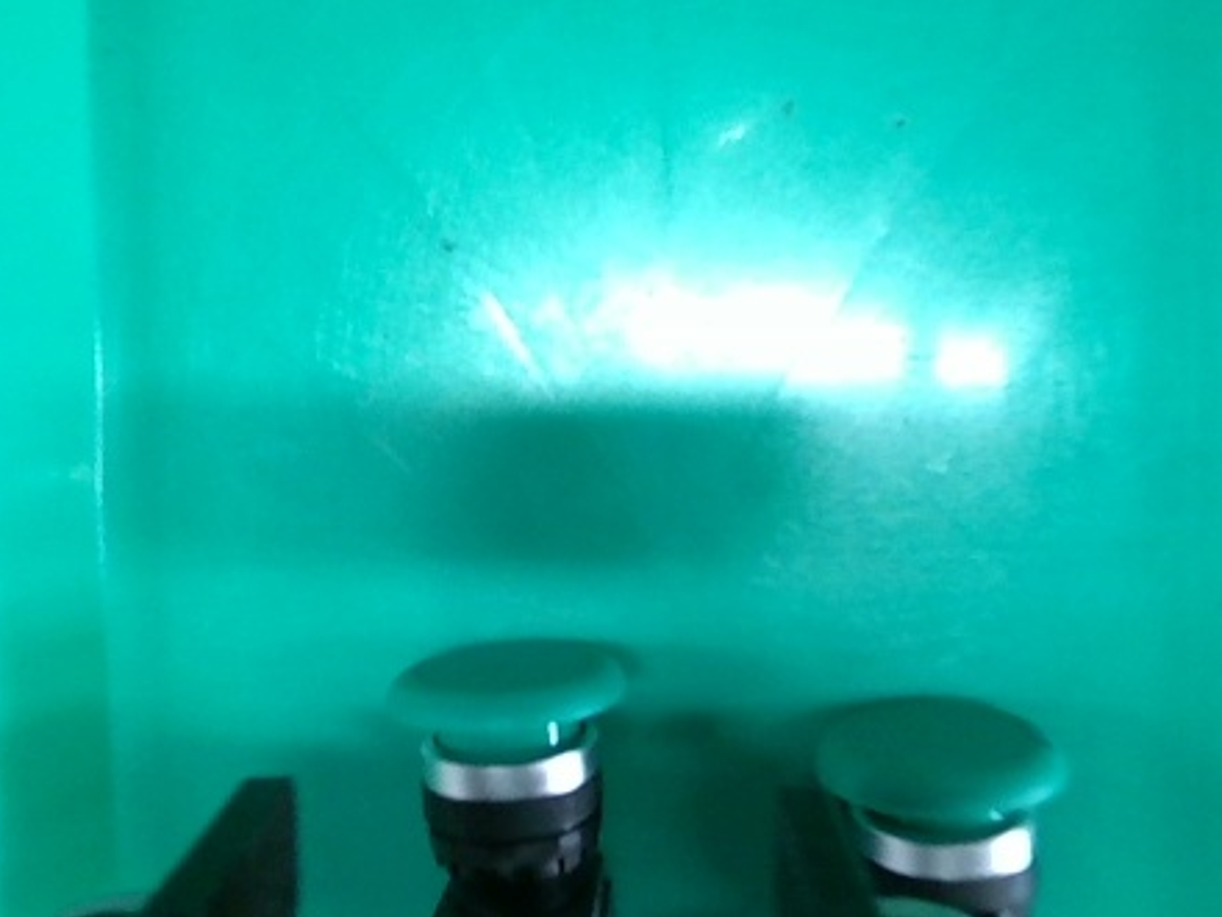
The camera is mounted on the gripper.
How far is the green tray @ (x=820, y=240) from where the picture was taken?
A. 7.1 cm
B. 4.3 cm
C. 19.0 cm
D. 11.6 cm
C
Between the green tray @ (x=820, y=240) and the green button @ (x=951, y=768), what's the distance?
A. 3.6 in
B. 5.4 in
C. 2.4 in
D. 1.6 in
A
